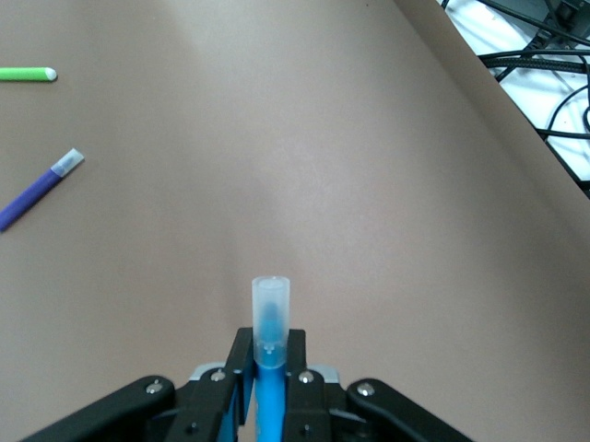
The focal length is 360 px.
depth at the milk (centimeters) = Can't see any milk.
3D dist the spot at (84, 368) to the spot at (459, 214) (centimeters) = 39.8
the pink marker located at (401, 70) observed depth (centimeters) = Not found.
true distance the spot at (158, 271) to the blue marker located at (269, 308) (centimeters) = 26.4
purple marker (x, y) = (37, 193)
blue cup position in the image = Not visible.
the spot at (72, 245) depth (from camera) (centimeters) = 39.7
